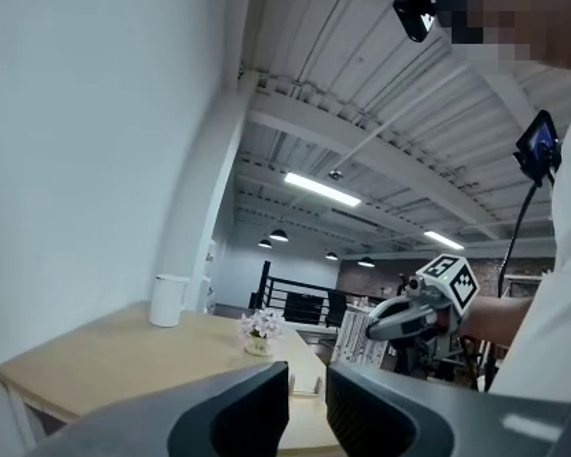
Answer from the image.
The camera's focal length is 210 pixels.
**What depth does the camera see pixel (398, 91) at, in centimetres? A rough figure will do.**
Roughly 165 centimetres.

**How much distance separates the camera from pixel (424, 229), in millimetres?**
Roughly 4104 millimetres.

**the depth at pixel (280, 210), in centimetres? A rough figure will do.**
Roughly 472 centimetres.

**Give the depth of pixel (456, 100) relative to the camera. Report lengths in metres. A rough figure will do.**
Roughly 1.47 metres.

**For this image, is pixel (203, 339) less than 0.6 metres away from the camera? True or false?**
False.

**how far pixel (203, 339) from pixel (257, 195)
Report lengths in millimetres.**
Roughly 4120 millimetres.

